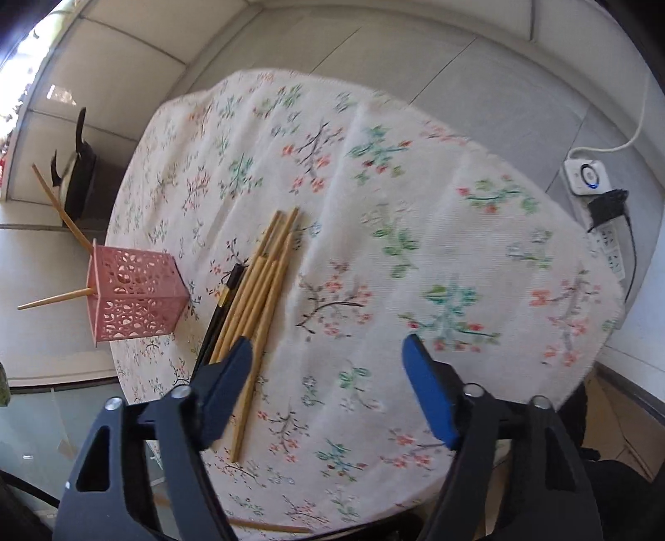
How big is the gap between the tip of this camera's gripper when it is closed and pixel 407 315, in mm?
48

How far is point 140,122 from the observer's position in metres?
0.73

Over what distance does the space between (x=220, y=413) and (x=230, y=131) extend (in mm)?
252

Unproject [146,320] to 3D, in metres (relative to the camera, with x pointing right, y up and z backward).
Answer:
(-0.183, -0.045, -0.207)

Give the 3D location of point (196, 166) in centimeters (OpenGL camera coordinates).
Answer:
(-14.9, 12.3, -24.4)

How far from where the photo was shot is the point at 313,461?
164 millimetres

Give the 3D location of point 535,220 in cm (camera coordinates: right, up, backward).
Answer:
(11.6, 3.1, -10.6)

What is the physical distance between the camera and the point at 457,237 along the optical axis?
0.422 ft

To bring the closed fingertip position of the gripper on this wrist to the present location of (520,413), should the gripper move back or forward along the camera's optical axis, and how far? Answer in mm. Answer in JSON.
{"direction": "back", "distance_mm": 70}

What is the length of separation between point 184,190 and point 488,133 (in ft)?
1.56

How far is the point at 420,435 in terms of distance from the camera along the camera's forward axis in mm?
130

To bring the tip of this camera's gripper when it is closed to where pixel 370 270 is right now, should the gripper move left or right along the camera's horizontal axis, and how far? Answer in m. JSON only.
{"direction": "right", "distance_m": 0.024}

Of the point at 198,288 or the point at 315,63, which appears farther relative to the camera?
the point at 315,63

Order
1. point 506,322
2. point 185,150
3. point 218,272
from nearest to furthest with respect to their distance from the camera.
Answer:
point 506,322, point 218,272, point 185,150

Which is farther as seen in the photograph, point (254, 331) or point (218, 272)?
point (218, 272)

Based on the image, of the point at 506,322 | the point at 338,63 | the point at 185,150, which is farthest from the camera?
the point at 338,63

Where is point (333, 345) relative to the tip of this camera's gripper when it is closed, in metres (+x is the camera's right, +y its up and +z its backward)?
(0.002, -0.009, -0.033)

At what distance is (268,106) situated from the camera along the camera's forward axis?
7.75 inches

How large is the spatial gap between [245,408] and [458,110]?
54.3 cm

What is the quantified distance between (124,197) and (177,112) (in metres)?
0.19

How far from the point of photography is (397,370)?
142mm

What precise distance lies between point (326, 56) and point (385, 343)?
699 mm

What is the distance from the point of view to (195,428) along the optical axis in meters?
0.06

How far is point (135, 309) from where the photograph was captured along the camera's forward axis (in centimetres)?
18.6

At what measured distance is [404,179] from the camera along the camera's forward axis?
14.2cm

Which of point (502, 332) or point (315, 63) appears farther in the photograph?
point (315, 63)

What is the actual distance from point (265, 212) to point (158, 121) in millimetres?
358
